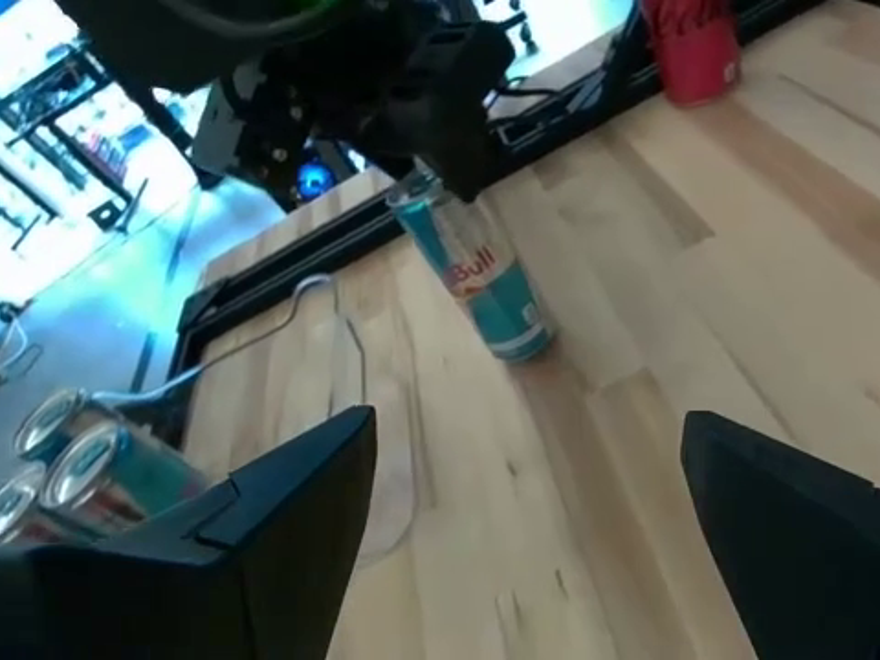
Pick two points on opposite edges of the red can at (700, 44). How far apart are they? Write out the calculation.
Physical size ≈ 6.3 cm
Opposite edges: (657, 55), (735, 36)
Apparent size = √((735 - 657)² + (55 - 36)²) = 80 px
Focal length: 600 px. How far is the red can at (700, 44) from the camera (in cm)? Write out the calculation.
Distance from the camera = focal length · physical size / apparent size = 600 · 6.3 / 80 = 47.2 cm
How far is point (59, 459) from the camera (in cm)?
33.8
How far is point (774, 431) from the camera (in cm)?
30.9
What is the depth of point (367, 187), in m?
0.71
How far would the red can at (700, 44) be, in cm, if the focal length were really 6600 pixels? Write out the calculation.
Distance from the camera = focal length · physical size / apparent size = 6600 · 6.3 / 80 = 519.8 cm
